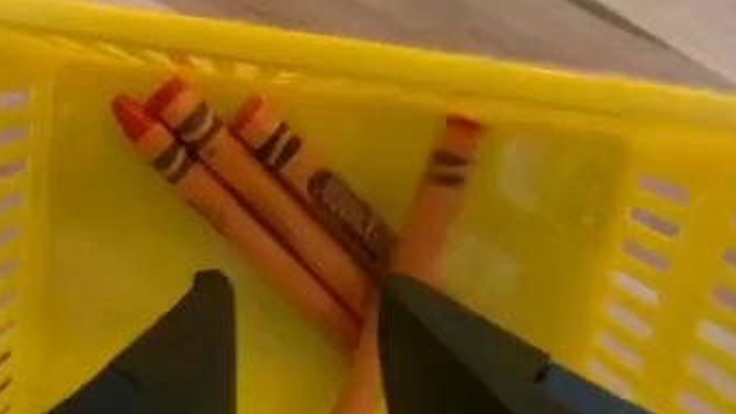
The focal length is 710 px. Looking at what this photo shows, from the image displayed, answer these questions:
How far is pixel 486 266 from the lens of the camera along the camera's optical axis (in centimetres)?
16.6

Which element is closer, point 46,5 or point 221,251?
point 46,5

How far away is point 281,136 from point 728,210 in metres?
0.082

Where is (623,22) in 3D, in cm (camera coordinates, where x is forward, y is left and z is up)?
(15.8, -5.3, 3.9)

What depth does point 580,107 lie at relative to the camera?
0.100m

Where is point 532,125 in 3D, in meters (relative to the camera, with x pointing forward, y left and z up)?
(0.158, -0.034, 0.018)

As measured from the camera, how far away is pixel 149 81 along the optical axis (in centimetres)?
14.2

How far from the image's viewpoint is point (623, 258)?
162 millimetres

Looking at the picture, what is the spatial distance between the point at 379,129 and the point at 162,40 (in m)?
0.071

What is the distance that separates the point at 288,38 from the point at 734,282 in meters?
0.091

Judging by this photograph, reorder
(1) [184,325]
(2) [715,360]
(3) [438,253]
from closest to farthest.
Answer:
(1) [184,325], (2) [715,360], (3) [438,253]

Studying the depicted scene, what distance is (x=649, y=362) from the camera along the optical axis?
151 mm

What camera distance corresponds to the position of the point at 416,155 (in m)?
0.156

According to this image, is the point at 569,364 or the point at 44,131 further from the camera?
the point at 569,364

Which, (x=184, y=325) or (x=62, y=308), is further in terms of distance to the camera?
(x=62, y=308)

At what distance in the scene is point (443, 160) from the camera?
152 mm

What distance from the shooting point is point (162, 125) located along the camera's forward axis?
0.449ft

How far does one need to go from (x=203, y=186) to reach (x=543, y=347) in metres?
0.087

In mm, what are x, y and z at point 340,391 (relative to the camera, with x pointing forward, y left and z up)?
(166, 7, -43)

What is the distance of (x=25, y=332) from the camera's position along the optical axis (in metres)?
0.148

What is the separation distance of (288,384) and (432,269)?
44 mm

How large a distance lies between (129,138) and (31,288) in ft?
0.134

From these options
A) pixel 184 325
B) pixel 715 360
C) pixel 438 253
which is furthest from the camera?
pixel 438 253
